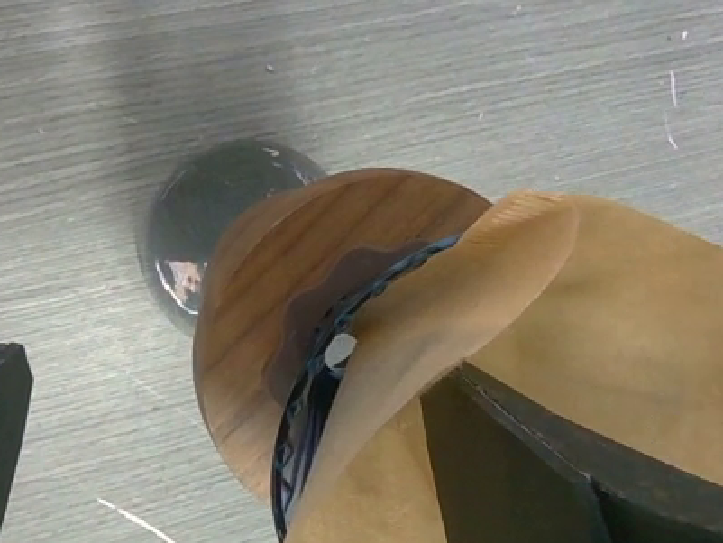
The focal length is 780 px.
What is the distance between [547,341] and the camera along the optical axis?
0.157m

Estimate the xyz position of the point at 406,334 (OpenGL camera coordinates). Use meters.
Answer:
(0.007, -0.011, -0.134)

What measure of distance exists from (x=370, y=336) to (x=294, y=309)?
57mm

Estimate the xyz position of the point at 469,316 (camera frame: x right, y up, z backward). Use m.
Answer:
(0.017, -0.007, -0.128)

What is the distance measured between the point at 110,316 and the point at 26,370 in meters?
0.181

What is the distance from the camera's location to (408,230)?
20.1 cm

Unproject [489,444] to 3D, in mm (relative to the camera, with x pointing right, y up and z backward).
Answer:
(18, -25, -115)

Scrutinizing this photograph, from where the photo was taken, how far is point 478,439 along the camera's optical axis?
0.119m

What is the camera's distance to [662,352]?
0.157 metres

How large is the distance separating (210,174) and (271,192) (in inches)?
1.08

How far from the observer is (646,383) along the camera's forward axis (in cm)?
15.9

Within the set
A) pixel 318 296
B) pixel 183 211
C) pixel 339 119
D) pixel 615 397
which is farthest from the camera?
pixel 339 119

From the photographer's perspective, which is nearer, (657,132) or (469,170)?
(469,170)

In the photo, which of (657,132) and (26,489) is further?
(657,132)

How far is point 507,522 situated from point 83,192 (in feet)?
0.798

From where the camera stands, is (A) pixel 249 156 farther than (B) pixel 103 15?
Yes

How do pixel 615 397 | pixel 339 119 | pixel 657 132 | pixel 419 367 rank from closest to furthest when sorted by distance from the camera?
pixel 419 367 < pixel 615 397 < pixel 339 119 < pixel 657 132

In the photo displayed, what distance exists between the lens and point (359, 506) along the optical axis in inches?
5.61

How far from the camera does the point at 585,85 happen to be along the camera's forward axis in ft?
1.269

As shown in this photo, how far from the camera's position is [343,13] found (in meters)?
0.329

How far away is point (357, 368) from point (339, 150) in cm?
21.9

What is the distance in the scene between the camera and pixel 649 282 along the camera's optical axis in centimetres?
15.0
